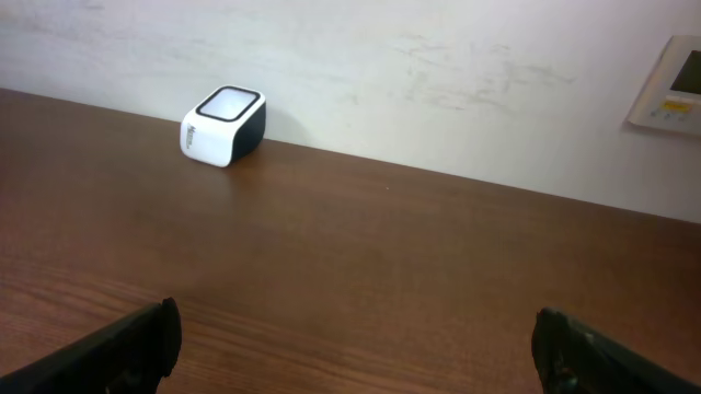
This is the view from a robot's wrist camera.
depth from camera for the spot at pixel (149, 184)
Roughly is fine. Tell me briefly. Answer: Roughly 460 mm.
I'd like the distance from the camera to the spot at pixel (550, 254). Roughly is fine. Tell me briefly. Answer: 453 mm from the camera.
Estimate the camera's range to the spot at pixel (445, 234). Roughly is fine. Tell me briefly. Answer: Estimated at 458 mm.
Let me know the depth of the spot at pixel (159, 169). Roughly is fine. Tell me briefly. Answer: 500 mm from the camera.
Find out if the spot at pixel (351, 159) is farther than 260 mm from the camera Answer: Yes
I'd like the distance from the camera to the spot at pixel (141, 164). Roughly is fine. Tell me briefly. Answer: Somewhere near 503 mm.
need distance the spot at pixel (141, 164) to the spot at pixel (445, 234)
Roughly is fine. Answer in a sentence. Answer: That's roughly 431 mm.
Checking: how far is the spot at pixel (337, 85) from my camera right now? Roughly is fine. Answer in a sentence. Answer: The depth is 586 mm.
